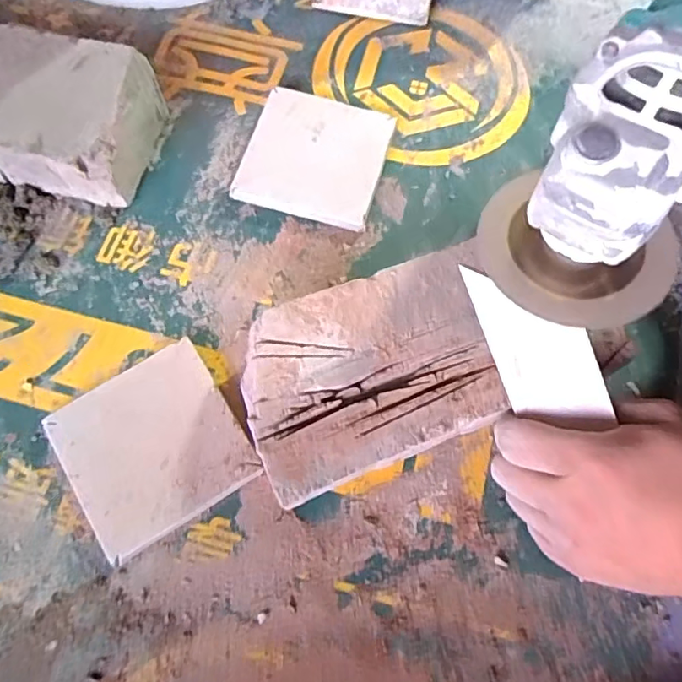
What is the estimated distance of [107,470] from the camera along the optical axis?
1.062ft

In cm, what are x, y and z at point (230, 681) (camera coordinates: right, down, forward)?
(-5.9, 18.1, 29.3)

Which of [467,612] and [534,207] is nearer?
[534,207]

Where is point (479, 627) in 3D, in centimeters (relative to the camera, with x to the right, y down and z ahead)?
(7.7, 15.9, 30.5)

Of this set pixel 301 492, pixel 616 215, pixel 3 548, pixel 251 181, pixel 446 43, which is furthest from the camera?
pixel 446 43

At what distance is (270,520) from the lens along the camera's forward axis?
32.3 cm

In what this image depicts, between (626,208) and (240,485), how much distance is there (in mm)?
247

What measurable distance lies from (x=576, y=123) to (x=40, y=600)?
369mm

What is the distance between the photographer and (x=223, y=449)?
32.8 cm

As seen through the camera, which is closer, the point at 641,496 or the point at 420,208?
the point at 641,496

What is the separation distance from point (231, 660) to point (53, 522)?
5.11 inches

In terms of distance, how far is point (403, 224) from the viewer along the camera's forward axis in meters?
0.394

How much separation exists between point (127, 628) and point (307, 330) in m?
0.192

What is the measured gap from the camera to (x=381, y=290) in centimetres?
32.4

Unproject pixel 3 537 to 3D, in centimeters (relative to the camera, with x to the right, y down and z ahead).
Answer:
(-19.6, 11.4, 32.0)

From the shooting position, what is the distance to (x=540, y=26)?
461mm

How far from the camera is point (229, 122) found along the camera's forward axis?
1.385 ft

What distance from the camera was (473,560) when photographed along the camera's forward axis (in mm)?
317

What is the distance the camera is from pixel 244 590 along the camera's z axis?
1.020 feet

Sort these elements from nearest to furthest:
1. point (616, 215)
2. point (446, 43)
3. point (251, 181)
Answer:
point (616, 215) < point (251, 181) < point (446, 43)

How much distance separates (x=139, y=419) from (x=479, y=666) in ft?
0.782

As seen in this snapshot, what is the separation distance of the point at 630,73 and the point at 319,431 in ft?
0.712

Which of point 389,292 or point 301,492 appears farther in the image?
point 389,292
